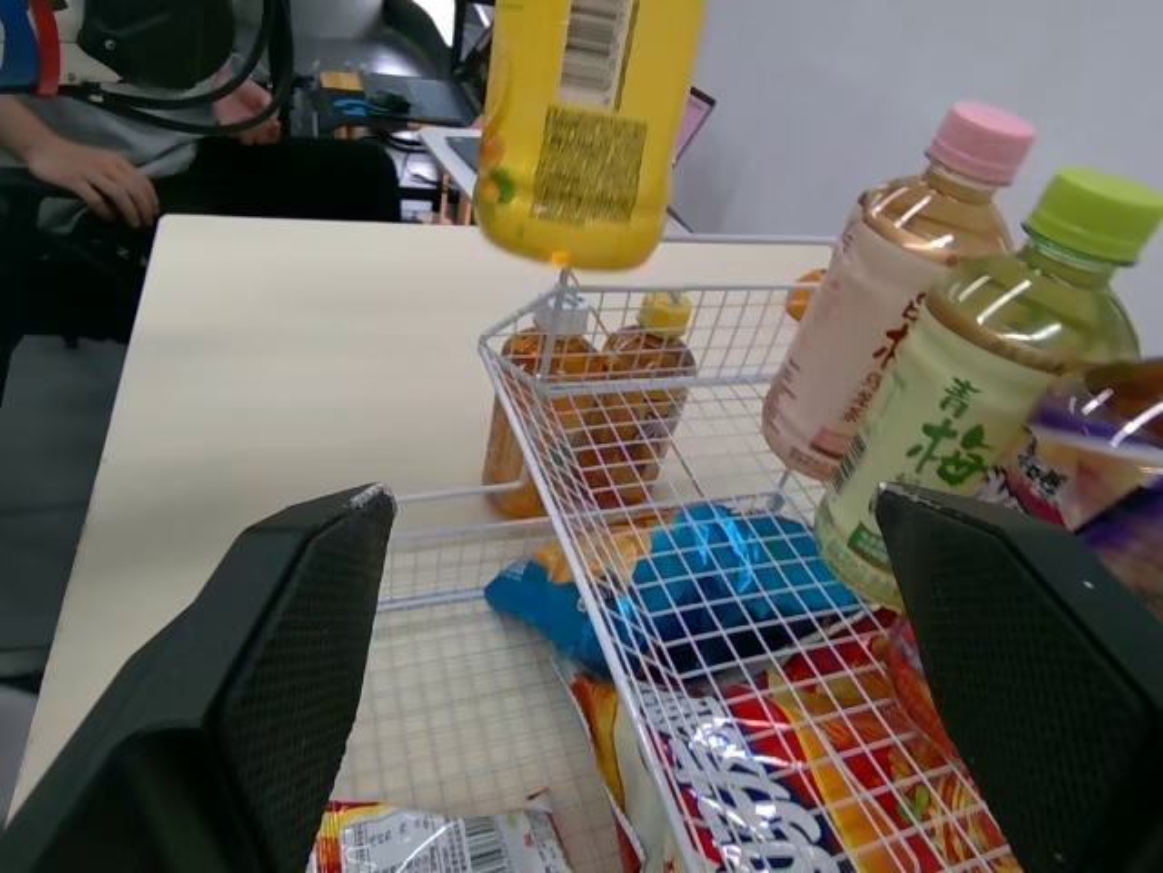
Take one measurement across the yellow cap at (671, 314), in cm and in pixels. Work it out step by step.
True span ≈ 2.8 cm
Opposite edges: (641, 311), (689, 316)
Span in pixels = √((689 − 641)² + (316 − 311)²) = 48 px
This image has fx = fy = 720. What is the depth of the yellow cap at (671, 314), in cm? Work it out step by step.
Depth = focal length × true span / span in pixels = 720 × 2.8 / 48 = 42.0 cm
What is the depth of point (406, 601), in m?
0.394
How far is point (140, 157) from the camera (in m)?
1.015
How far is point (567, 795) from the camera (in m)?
0.329
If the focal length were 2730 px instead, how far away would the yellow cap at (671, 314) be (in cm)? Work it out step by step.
Depth = focal length × true span / span in pixels = 2730 × 2.8 / 48 = 159.2 cm
